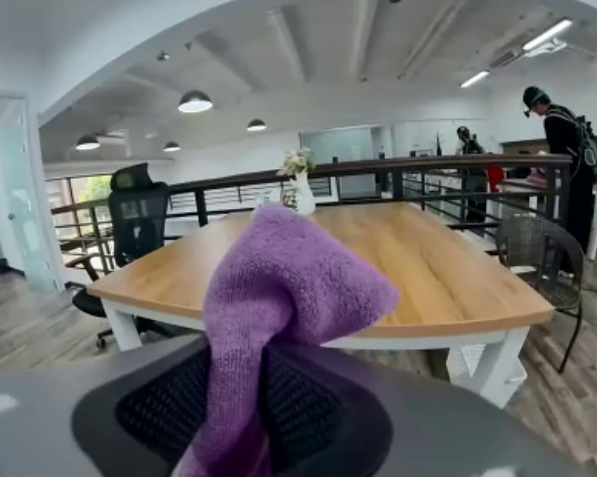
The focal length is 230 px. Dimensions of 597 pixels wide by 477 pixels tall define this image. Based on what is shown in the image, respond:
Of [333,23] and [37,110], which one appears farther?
[333,23]

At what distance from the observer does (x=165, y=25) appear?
3.555 feet

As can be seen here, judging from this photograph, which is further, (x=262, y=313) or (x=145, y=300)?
(x=145, y=300)

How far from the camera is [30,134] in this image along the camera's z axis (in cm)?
129.0

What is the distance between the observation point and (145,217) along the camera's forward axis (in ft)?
4.065

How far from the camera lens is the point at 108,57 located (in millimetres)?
1174

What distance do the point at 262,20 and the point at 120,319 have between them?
4435mm

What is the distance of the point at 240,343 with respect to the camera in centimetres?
9.1

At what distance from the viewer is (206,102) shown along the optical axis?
2.818 meters

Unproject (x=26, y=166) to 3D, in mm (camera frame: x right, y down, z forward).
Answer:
(-2872, -755, 1353)

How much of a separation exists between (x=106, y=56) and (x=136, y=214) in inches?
58.96

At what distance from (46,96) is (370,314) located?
11.002 ft

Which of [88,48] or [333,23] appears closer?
[88,48]

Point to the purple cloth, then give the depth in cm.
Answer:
(273, 323), 9.7 cm

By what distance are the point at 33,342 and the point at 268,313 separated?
2287 mm

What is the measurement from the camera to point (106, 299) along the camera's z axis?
0.444 m

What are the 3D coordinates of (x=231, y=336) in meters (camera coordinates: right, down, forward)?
(-0.026, 0.042, 0.091)

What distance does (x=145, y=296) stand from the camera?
1.385ft
